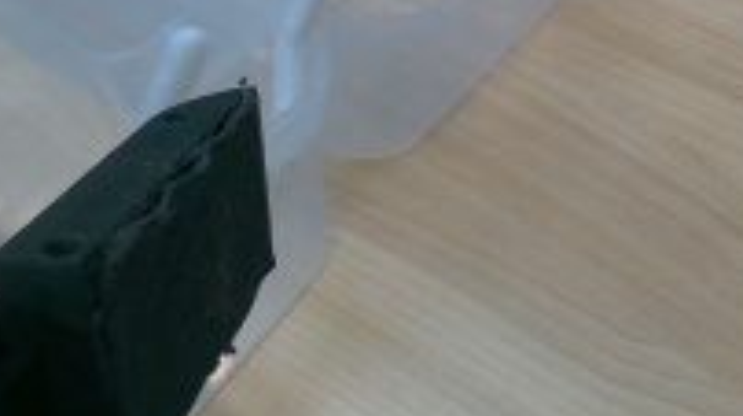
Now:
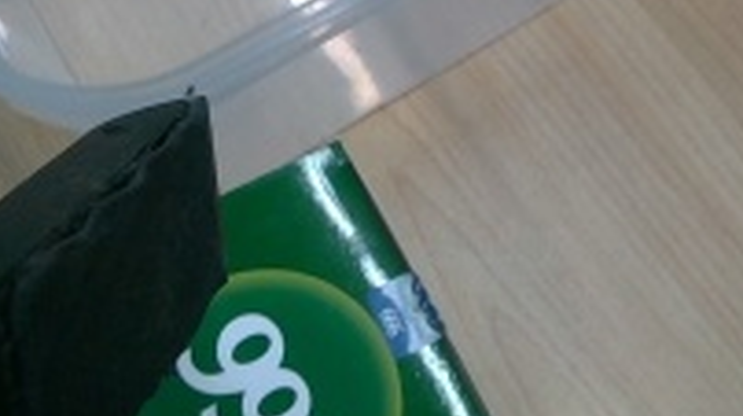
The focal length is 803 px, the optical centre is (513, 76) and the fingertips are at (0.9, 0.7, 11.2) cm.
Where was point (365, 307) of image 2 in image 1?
out of view
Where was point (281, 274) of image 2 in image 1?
out of view
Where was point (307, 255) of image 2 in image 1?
out of view
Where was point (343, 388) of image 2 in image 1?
out of view
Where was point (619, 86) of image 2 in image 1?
[392, 335]
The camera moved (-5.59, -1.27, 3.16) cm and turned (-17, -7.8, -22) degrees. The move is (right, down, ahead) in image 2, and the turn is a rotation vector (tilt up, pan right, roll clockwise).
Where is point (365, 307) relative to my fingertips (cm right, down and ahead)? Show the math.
Match in image 1: out of view, so can't triangulate
Estimated depth ≈ 16.3 cm
Right of the camera = (x - centre x) · depth / focal length = (365 - 513) · 16.3 / 803 = -3.0 cm
Down from the camera = (y - centre y) · depth / focal length = (307 - 76) · 16.3 / 803 = 4.7 cm
From the fingertips = (right, down, depth) - fingertips = (-3.0, 4.7, 16.3) - (0.9, 0.7, 11.2) = (-3.9, 4.0, 5.1) cm
Between the fingers? no
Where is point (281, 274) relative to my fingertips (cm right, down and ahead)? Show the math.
Match in image 1: out of view, so can't triangulate
Estimated depth ≈ 16.3 cm
Right of the camera = (x - centre x) · depth / focal length = (281 - 513) · 16.3 / 803 = -4.7 cm
Down from the camera = (y - centre y) · depth / focal length = (274 - 76) · 16.3 / 803 = 4.0 cm
From the fingertips = (right, down, depth) - fingertips = (-4.7, 4.0, 16.3) - (0.9, 0.7, 11.2) = (-5.6, 3.3, 5.1) cm
Between the fingers? no
